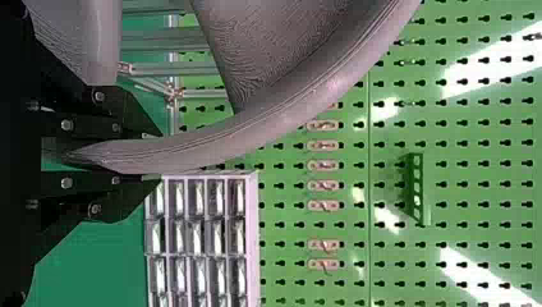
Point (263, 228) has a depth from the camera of 706 mm.
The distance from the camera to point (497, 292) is 661 mm.
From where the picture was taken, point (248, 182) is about 557 mm away.
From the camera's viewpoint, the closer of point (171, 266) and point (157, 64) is point (157, 64).
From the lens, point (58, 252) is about 366 mm away.
